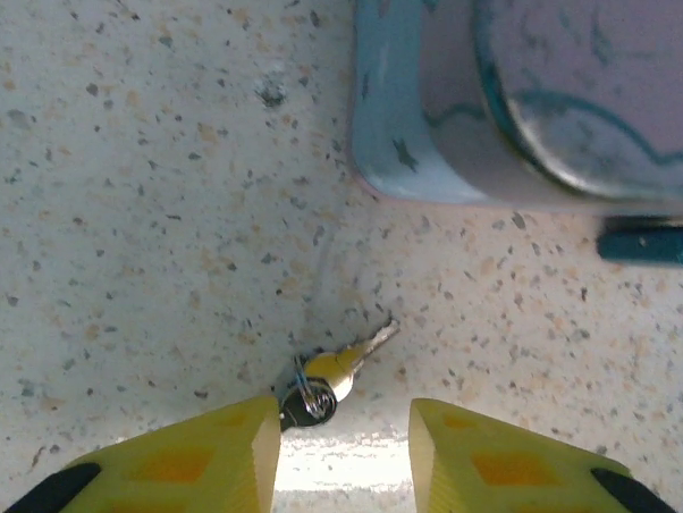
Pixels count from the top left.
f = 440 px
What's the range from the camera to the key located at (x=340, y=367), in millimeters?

Looks like 113 millimeters.

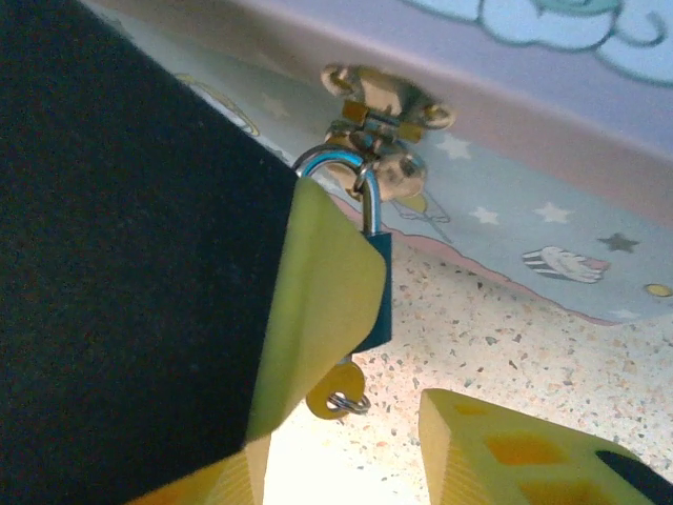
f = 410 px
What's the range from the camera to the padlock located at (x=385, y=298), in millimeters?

Looks like 87 millimeters.

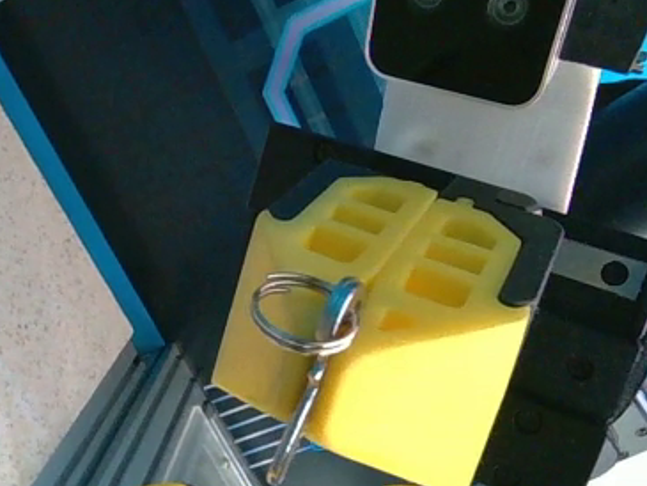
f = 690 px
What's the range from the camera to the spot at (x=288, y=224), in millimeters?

Looks like 124 millimeters.

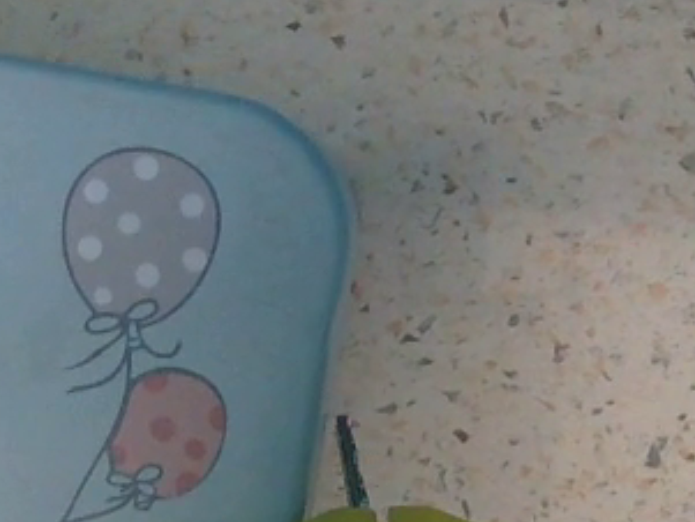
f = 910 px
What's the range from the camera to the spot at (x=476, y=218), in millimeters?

Looks like 161 millimeters.

